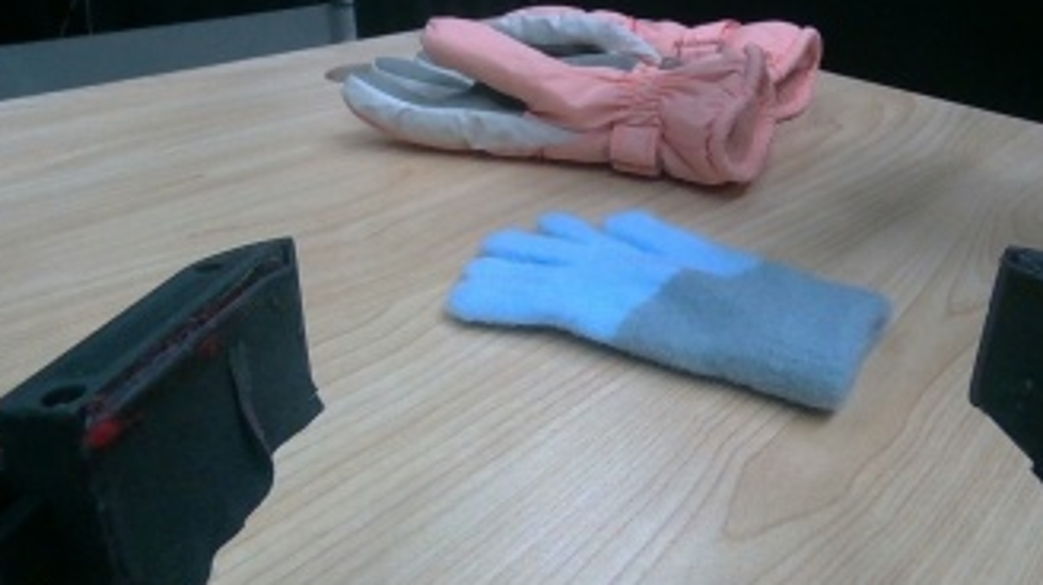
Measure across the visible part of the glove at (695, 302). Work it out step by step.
Real span ~ 13.4 cm
Edges: (481, 248), (870, 346)
Apparent span = sqrt((870 - 481)**2 + (346 - 248)**2) = 401 px
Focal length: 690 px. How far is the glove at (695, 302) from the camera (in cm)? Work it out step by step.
Depth = focal length * real span / apparent span = 690 * 13.4 / 401 = 23.1 cm
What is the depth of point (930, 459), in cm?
17.6
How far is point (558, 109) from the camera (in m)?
0.313
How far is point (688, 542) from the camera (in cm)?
15.4
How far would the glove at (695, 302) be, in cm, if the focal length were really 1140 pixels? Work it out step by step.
Depth = focal length * real span / apparent span = 1140 * 13.4 / 401 = 38.1 cm
